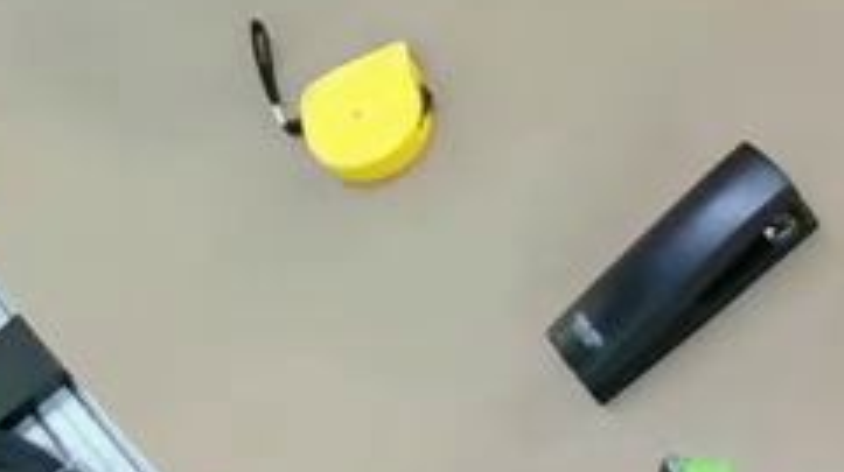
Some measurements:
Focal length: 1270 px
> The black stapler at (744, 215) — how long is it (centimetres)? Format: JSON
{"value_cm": 11.2}
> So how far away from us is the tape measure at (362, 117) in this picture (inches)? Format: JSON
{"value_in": 23.3}
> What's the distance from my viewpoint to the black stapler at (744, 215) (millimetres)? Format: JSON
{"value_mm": 465}
